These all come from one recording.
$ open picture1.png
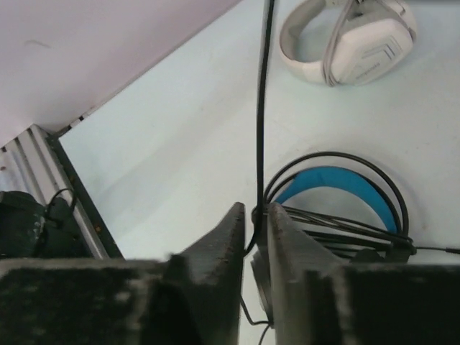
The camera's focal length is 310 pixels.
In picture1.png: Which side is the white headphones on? Right
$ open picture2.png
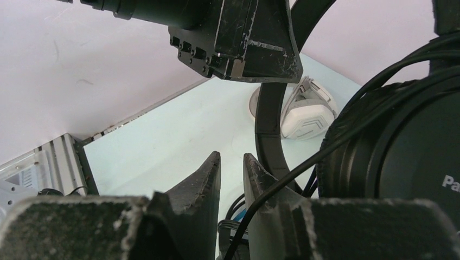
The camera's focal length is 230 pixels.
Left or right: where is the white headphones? Right
